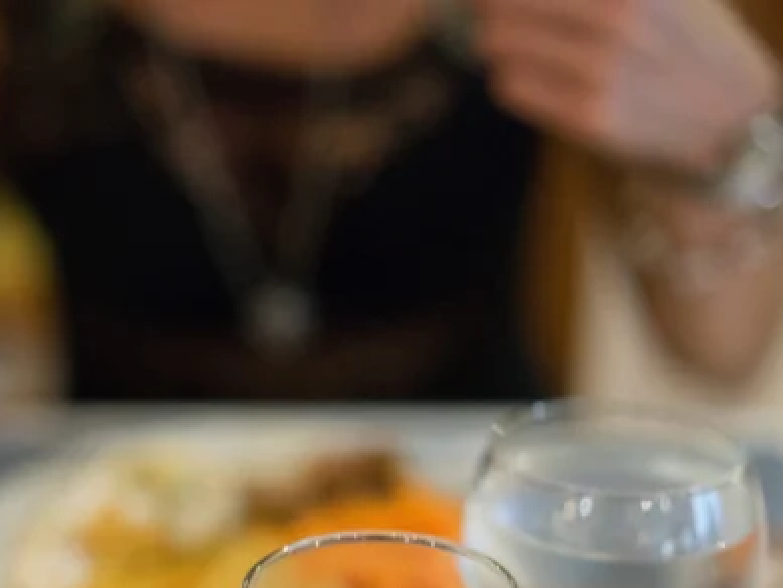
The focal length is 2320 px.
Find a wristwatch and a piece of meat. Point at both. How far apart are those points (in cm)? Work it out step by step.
Wristwatch: pixel (765, 166), depth ≈ 106.2 cm
Piece of meat: pixel (327, 484), depth ≈ 105.7 cm
Offset across the image ≈ 24.8 cm
Depth offset = 106.2 - 105.7 = 0.5 cm
Distance = sqrt(offset across the image^2 + depth offset^2) = sqrt(24.8^2 + 0.5^2) = 24.8 cm
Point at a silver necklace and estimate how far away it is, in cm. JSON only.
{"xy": [230, 220], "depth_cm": 142.3}
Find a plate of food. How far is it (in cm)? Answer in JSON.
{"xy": [155, 548], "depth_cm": 100.1}
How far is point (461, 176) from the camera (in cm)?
139.6
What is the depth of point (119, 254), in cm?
143.6
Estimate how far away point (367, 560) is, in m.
0.743
